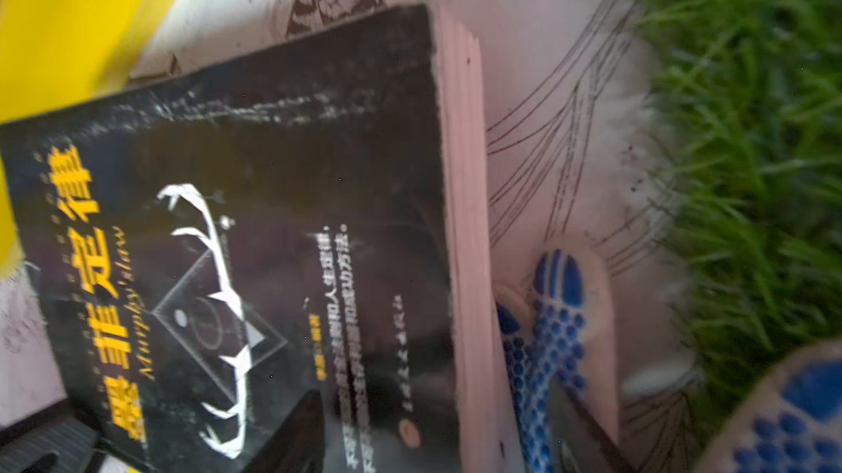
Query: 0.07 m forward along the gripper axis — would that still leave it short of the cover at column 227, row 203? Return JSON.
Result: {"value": false}
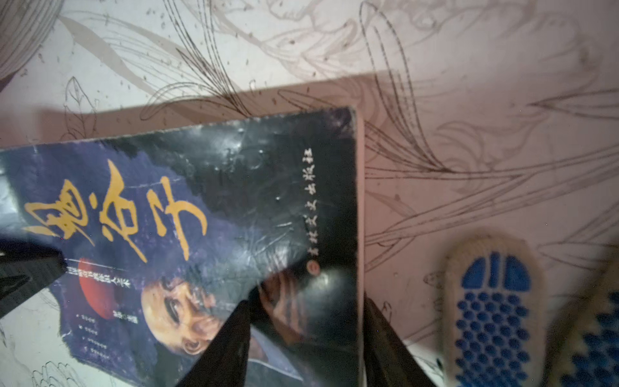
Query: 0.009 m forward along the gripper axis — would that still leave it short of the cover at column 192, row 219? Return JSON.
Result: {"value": true}
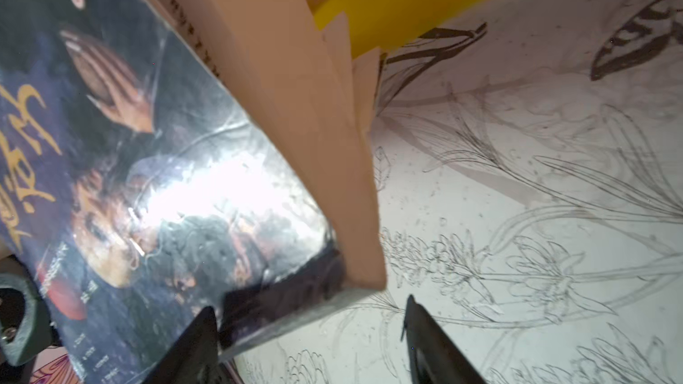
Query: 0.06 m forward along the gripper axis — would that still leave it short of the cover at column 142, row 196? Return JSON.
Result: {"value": false}
